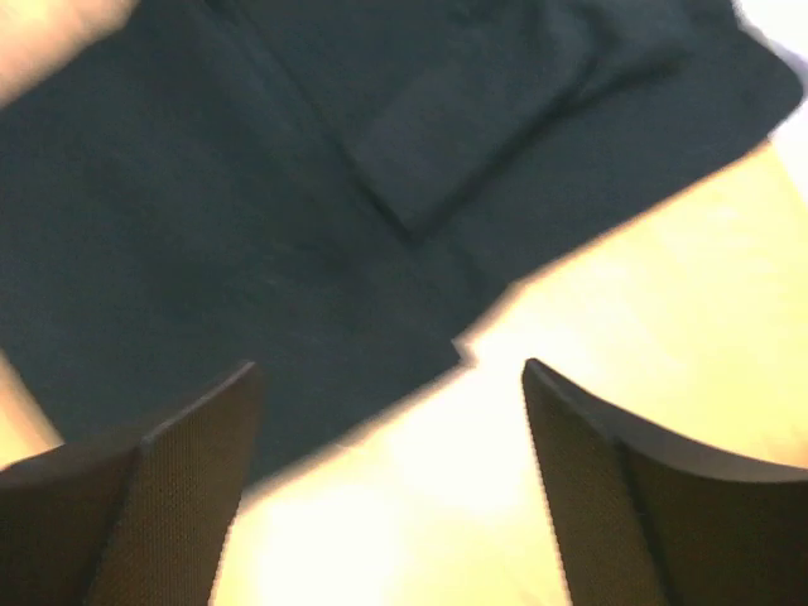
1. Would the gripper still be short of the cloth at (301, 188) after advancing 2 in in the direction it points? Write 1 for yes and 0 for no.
1
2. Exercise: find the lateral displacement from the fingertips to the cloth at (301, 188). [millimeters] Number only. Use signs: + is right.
-52
